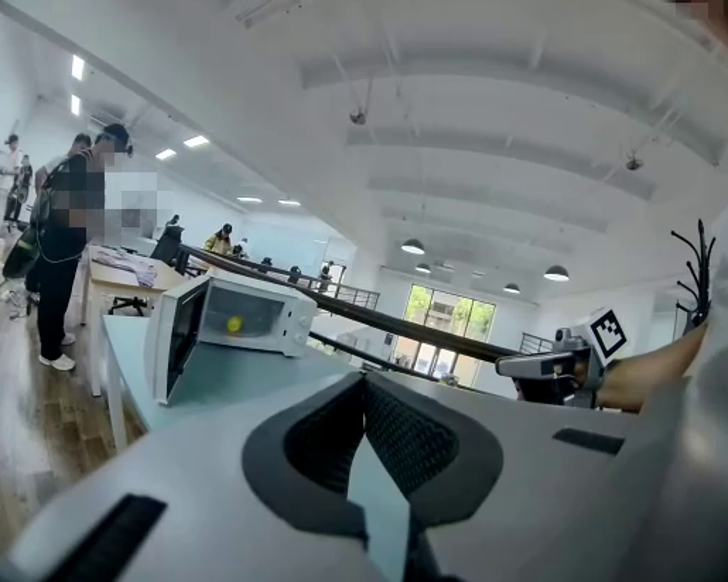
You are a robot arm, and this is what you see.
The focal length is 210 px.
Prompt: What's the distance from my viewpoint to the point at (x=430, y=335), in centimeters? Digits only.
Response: 95

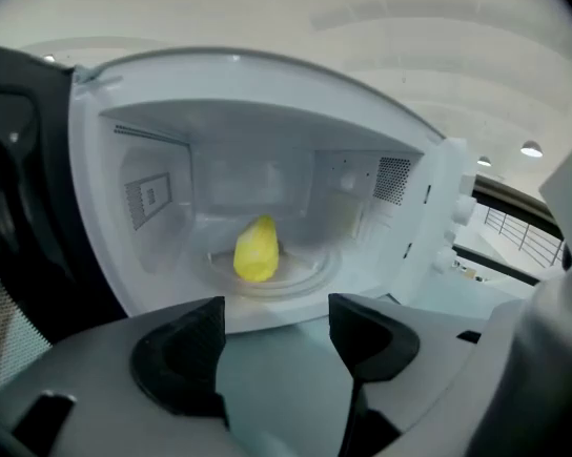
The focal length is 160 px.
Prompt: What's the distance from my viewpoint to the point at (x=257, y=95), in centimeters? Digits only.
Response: 8

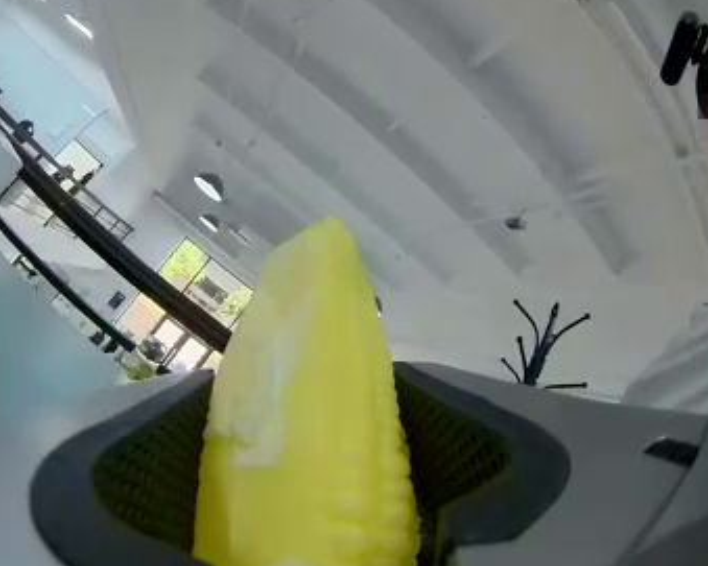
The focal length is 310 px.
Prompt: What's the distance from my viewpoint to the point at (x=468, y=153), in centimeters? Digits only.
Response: 309

